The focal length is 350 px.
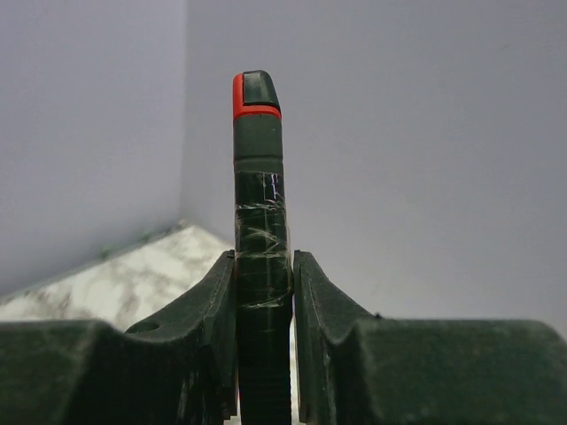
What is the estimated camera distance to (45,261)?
64.0cm

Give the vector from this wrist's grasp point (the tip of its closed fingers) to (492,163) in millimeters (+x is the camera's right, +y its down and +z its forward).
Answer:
(290, -91, 325)

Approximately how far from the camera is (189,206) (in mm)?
873

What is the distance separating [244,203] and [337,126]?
1.673ft

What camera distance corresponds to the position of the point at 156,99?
706 mm

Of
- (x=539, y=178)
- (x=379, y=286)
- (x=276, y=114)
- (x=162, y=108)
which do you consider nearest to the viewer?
(x=276, y=114)

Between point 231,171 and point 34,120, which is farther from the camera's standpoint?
point 231,171

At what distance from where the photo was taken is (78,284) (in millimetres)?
616

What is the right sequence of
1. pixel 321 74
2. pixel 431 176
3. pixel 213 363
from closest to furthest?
pixel 213 363 < pixel 431 176 < pixel 321 74

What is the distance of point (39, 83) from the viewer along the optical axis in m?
0.527

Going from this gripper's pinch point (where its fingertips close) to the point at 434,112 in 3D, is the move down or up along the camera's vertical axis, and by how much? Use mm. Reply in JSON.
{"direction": "up", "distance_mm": 166}

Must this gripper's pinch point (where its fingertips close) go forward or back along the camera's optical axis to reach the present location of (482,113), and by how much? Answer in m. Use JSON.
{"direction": "forward", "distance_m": 0.315}

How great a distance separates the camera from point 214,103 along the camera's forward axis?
725 millimetres

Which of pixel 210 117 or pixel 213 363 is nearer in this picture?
pixel 213 363

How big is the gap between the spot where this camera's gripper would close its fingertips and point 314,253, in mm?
554

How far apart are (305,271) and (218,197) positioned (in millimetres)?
712

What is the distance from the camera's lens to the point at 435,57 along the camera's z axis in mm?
474

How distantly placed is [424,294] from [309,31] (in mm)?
478

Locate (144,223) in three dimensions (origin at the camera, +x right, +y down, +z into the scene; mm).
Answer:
(-329, 20, 806)

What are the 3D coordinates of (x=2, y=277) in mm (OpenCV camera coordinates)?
(-487, 107, 588)

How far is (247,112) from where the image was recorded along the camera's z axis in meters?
0.114

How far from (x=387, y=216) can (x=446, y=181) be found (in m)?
0.111

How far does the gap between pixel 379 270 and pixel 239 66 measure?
46.3 cm

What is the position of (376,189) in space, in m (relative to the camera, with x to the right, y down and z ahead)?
(0.152, -0.044, 0.582)

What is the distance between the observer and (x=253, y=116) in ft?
0.374

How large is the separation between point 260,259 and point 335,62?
0.523 metres

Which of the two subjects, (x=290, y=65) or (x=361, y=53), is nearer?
(x=361, y=53)
